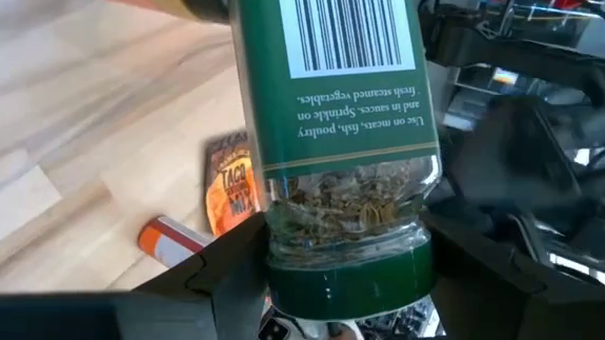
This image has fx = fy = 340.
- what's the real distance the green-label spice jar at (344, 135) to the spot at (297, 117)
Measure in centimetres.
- ~1 cm
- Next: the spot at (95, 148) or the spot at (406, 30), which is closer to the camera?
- the spot at (406, 30)
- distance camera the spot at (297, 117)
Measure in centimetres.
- ~8 cm
